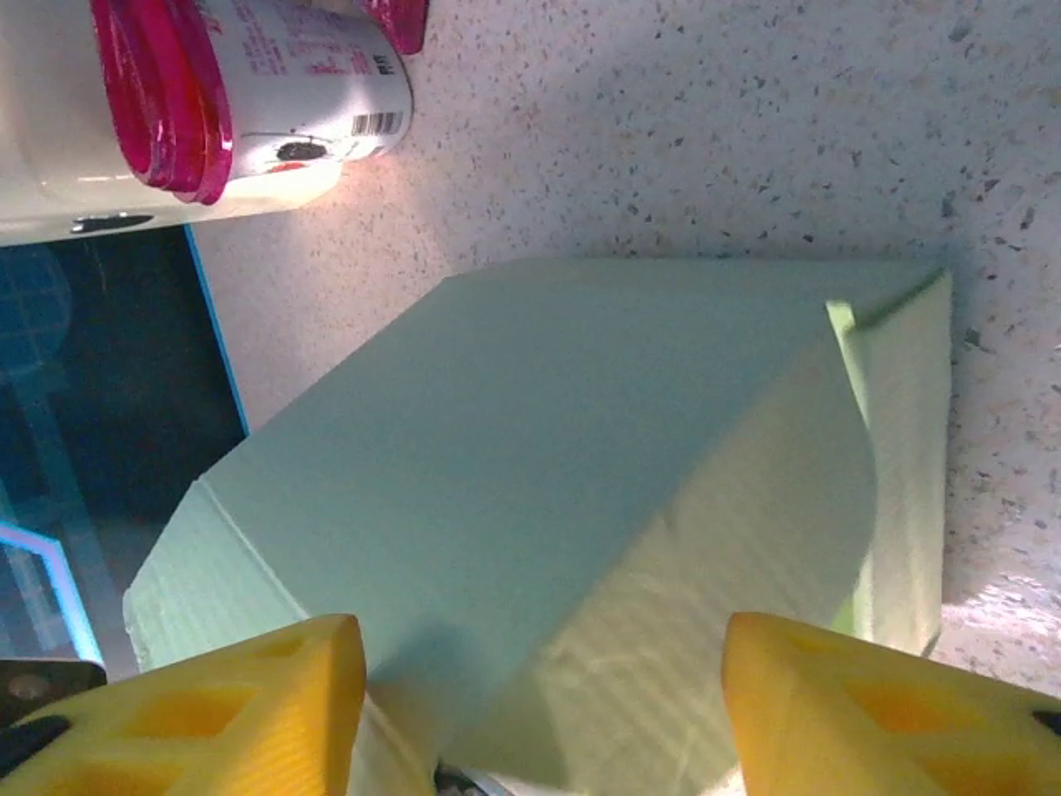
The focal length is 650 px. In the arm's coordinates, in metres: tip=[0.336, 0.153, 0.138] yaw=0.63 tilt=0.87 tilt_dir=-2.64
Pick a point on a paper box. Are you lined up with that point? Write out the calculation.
Paper box: pixel (584, 460)
Going straight down, the gripper lands at: (620, 599)
Error right in the image ≈ -0.026 m
Error up in the image ≈ 0.010 m
Image right, in the arm's axes = (cos(yaw), sin(yaw)) = (cos(0.63), sin(0.63)) = (0.808, 0.589)
Image up, in the arm's axes = (-sin(yaw), cos(yaw)) = (-0.589, 0.808)
Move = error right × image right + error up × image up = -0.026 × (0.808, 0.589) + 0.010 × (-0.589, 0.808) = (-0.027, -0.007) m
Target = tip + move = (0.336, 0.153) + (-0.027, -0.007) = (0.309, 0.146) m
Length of the move = √((-0.027)² + (-0.007)²) = 0.028 m
Lined up (within 0.02 m)? 0.028 ≥ 0.02, so no
